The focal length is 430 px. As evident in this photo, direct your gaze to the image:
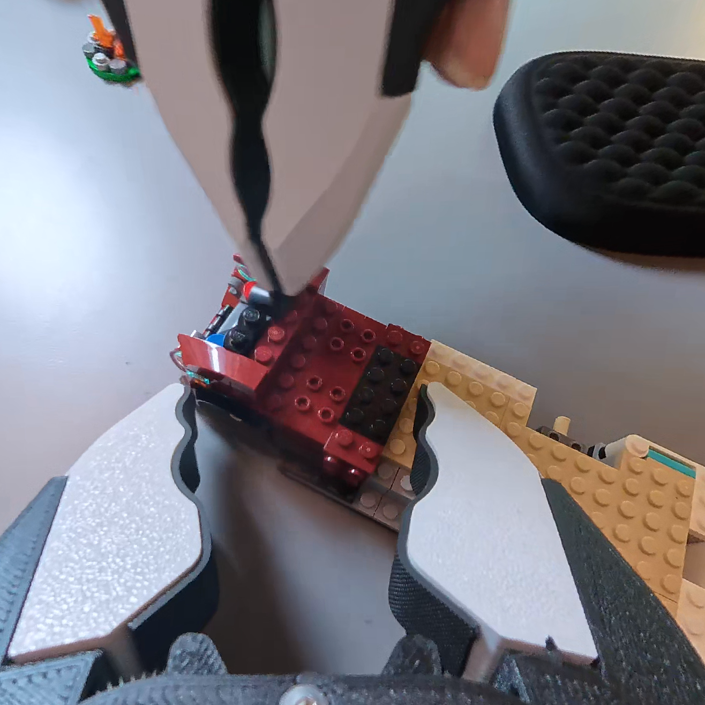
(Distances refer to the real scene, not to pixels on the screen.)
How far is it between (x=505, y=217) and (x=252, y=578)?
19.8 centimetres

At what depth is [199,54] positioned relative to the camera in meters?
0.10

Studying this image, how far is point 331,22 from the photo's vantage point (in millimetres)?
83

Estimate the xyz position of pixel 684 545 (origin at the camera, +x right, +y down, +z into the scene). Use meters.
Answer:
(0.099, 0.060, 0.135)

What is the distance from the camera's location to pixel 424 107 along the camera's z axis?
26.1 centimetres

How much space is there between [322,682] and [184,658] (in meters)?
0.02

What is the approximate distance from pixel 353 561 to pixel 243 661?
4.4cm

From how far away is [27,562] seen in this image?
0.06 meters

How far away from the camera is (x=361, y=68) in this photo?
0.09 metres

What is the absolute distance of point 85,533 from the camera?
67 mm

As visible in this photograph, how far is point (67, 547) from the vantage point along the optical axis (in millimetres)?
64

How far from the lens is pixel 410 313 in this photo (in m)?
0.19

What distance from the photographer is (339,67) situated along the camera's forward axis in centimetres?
8.6

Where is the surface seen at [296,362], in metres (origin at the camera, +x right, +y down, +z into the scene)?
(-0.019, 0.005, 0.135)

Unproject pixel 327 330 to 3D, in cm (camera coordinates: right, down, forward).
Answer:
(-1.0, -0.5, 14.4)
